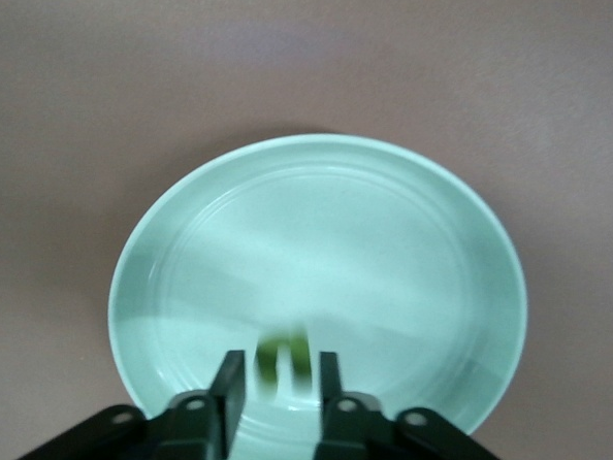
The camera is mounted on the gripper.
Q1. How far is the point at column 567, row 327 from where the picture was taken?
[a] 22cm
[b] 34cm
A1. a

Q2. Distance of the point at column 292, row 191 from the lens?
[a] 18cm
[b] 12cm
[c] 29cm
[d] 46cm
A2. a

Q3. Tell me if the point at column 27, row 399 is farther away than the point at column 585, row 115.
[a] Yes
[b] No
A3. a

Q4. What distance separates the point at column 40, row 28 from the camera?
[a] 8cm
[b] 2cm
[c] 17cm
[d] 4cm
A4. c

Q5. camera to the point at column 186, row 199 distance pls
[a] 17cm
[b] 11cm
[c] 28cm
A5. a

